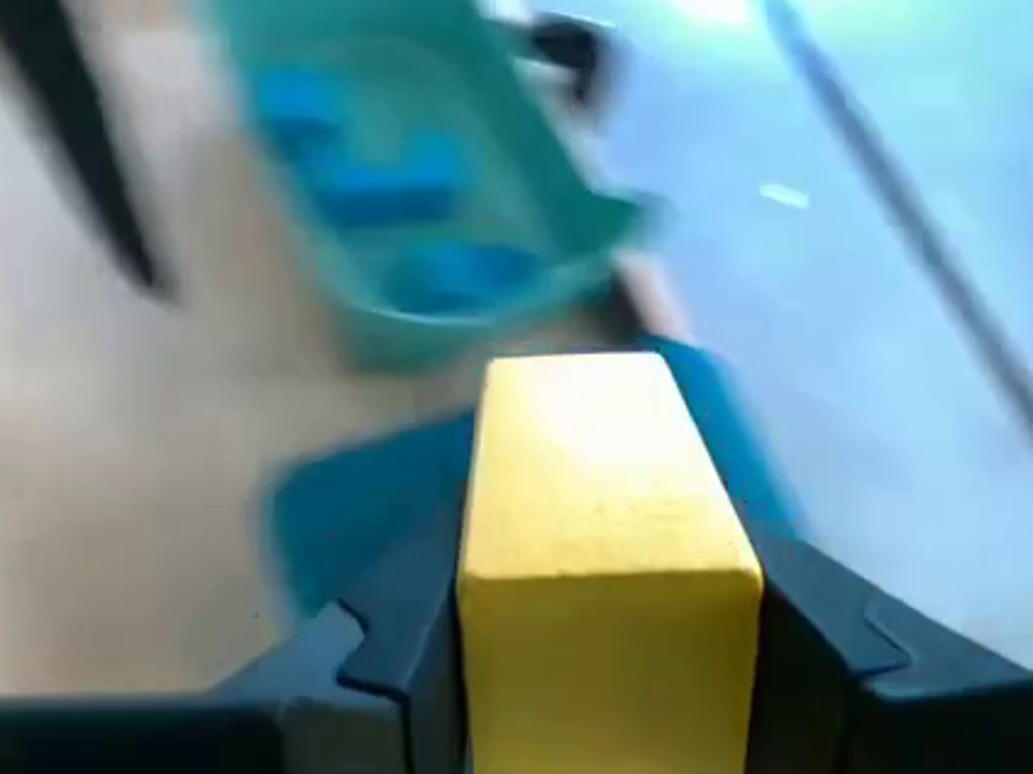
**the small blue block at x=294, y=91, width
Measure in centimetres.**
Roughly 3.8cm

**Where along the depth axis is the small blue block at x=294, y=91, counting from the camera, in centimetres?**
Roughly 36.7cm

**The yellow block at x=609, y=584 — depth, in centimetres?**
Roughly 7.7cm

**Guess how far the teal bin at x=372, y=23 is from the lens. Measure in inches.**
Roughly 15.8in

